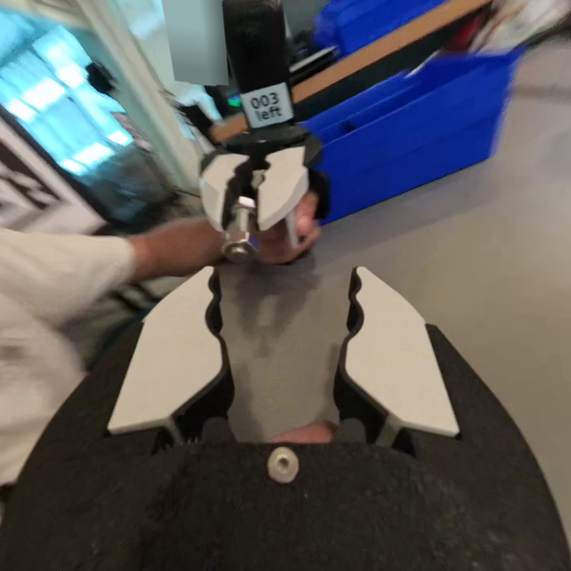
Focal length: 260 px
Estimate depth: the bolt near (x=243, y=215). A rough figure will do. Answer: Close to 14 cm.
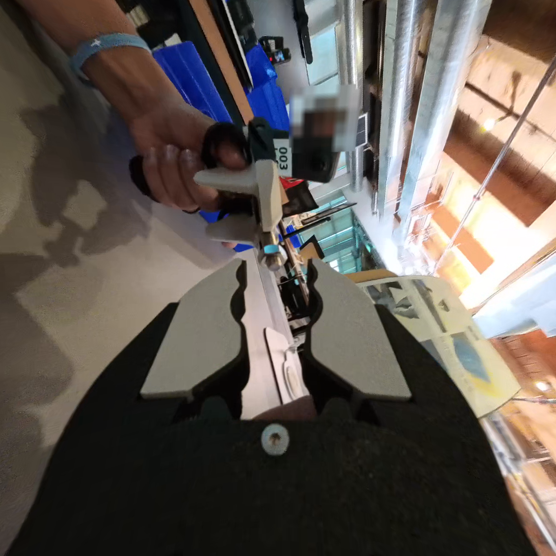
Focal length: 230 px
Estimate depth: the nut near (x=272, y=255). A rough figure will do. Answer: Close to 15 cm.
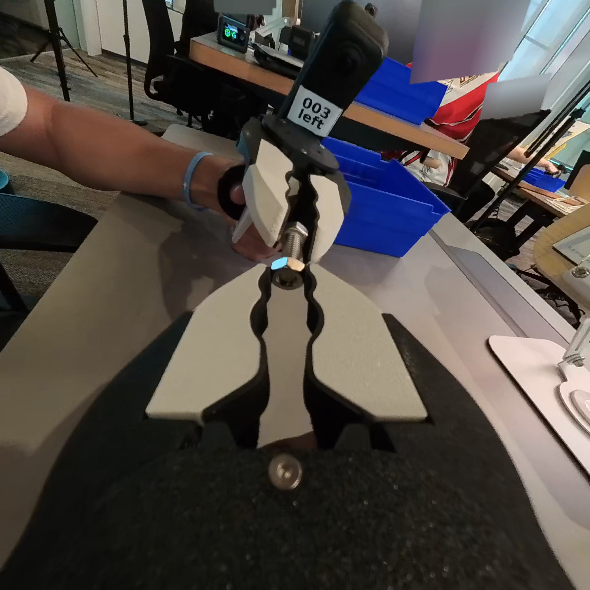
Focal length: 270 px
Estimate depth: the bolt near (x=291, y=241). A rough figure will do. Answer: Close to 14 cm.
